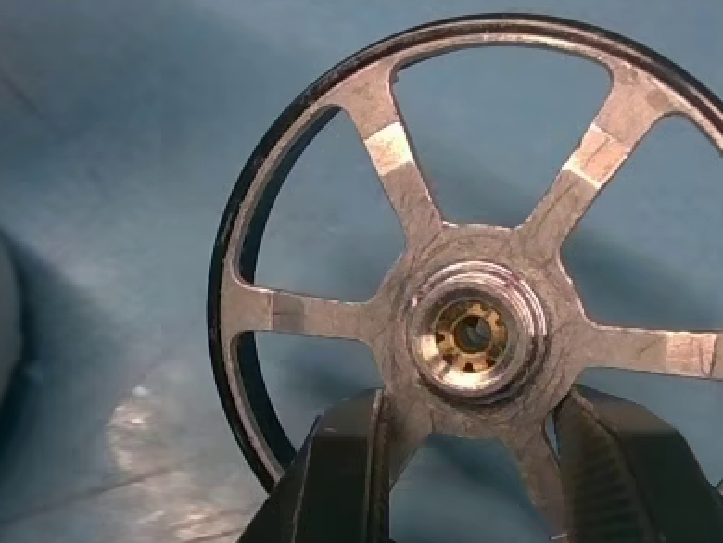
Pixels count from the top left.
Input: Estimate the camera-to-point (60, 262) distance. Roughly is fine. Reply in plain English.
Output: About 6 inches.
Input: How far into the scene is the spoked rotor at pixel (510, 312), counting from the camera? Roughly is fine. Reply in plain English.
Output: Roughly 4 inches from the viewpoint.
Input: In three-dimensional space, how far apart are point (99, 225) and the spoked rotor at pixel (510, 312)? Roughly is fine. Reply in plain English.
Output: I'd say 4 inches.
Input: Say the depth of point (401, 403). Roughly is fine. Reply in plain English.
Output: 4 inches.
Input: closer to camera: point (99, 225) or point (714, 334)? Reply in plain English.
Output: It looks like point (714, 334) is nearer.
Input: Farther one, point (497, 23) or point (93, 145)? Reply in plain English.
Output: Point (93, 145) is the farther one.
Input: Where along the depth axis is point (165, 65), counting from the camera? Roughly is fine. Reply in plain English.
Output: Approximately 7 inches.
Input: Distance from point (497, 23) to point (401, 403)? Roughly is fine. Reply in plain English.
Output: My estimate is 2 inches.
